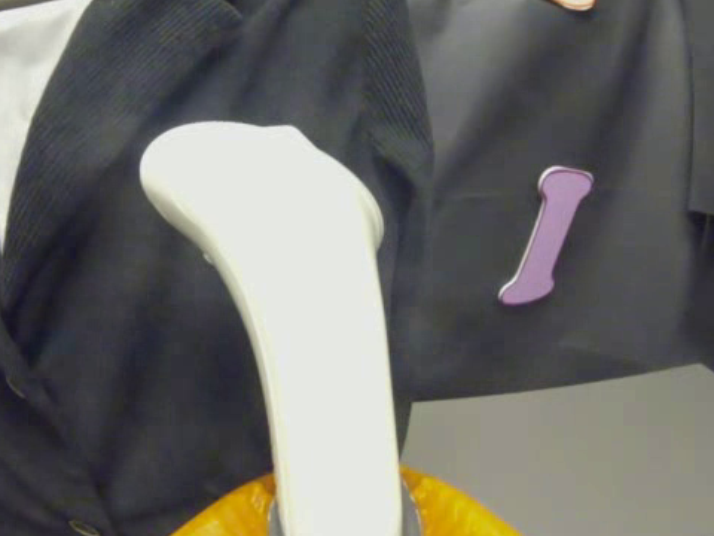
Query: Depth estimate for the point at [432, 432], please. Report lengths in centimeters. No need to be exact.
Result: 48 cm from the camera.
Query: what is distance of the point at [690, 197] to the camera
Report lengths in centimeters. No need to be exact.
Result: Roughly 84 cm from the viewpoint.
Query: If I'm looking through this camera, how far away is the dark corduroy jacket at [100, 256]? Report lengths in centimeters. No need to be exact.
Result: 20 cm.
Query: How far is the white garment steamer at [293, 331] to the dark corduroy jacket at [100, 256]? Report lengths in centimeters. No need to be exact.
Result: Approximately 14 cm.
Query: Roughly how far is the point at [682, 171] from the grey box at [606, 465] in the actual scene? Report lengths in centimeters. No need to be exact.
Result: Estimated: 78 cm.
Query: What's the extra depth of the grey box at [606, 465] beyond the white garment steamer at [293, 331]? Report lengths in centimeters. No need to be exact.
Result: Just about 29 cm.
Query: So how far is the point at [432, 432] from the point at [690, 197]? Report lengths in centimeters. No need to be exact.
Result: roughly 82 cm
Query: How far is the point at [75, 501] from the point at [150, 399]? Report lengths in centimeters. No need to be exact.
Result: About 10 cm, straight-line.
